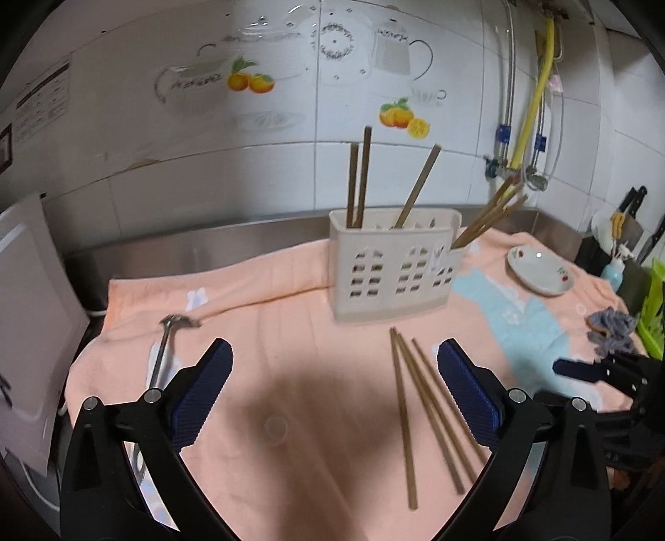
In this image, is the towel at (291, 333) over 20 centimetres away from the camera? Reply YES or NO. YES
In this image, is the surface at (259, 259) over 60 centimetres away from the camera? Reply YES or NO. NO
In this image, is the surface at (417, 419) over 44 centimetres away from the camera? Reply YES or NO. NO
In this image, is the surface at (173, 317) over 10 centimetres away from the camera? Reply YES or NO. YES
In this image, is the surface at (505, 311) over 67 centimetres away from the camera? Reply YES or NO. NO
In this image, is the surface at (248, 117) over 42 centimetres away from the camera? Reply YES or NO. NO
